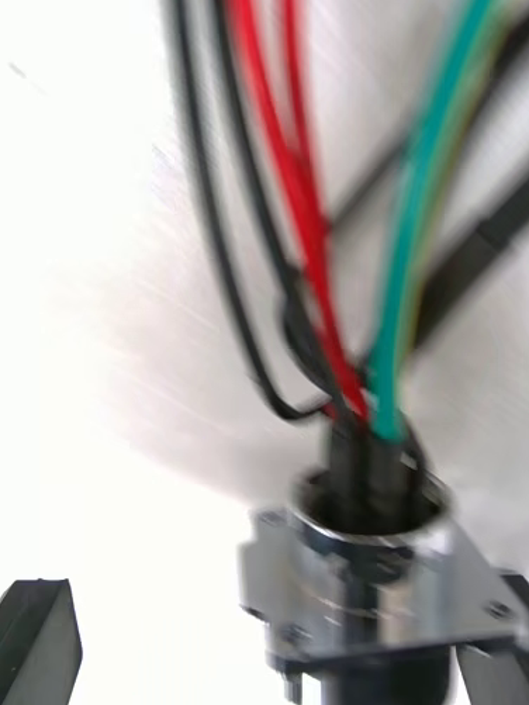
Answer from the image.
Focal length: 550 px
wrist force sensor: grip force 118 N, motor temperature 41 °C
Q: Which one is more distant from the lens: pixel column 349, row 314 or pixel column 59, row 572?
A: pixel column 59, row 572
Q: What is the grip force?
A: 118 N
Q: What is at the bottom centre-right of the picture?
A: A metal connector with a flange
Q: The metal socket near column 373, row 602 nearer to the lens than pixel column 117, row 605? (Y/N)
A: Y
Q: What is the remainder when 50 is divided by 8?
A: The remainder is 2, since 8 times 6 is 48.
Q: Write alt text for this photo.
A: A blurry close-up of several coloured wires running into a flanged metal connector on a pale surface.
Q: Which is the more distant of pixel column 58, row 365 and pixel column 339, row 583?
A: pixel column 58, row 365
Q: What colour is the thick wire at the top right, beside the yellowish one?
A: It is teal green.
